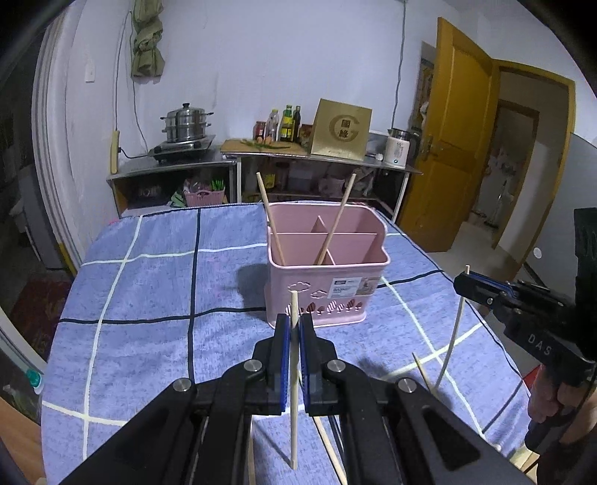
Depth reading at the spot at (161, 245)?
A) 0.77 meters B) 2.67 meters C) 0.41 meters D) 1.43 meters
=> C
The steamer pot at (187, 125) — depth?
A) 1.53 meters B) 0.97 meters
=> B
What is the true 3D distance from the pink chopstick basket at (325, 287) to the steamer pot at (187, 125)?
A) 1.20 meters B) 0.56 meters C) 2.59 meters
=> A
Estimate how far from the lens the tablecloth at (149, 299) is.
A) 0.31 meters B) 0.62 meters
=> A
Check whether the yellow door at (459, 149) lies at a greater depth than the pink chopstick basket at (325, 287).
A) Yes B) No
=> A
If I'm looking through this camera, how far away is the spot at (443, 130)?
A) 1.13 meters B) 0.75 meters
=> A
